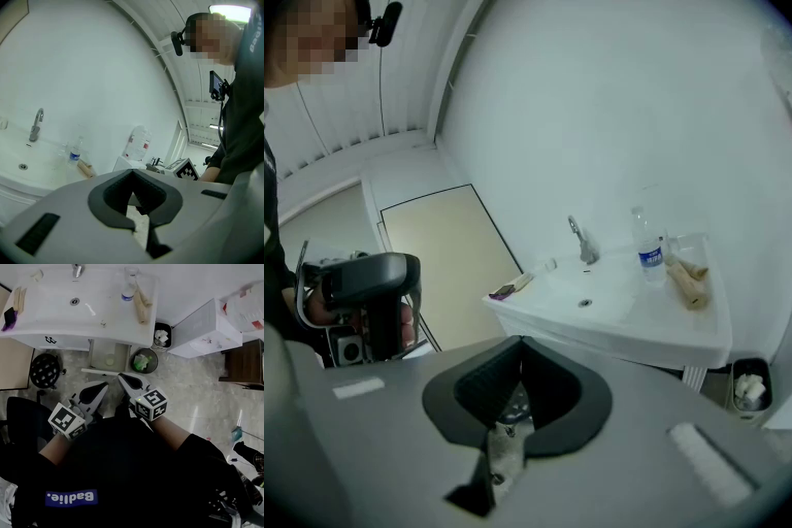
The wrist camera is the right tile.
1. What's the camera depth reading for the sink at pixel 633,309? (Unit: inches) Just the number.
13.6
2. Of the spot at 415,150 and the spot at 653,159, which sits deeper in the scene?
spot at 415,150
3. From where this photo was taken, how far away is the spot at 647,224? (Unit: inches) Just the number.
13.0
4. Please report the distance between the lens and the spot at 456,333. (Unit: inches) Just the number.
41.6
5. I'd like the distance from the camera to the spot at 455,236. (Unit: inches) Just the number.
48.1
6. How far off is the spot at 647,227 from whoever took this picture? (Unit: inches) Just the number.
13.0
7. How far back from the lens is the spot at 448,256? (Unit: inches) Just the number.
45.7
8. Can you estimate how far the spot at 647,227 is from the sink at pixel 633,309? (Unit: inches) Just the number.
8.2
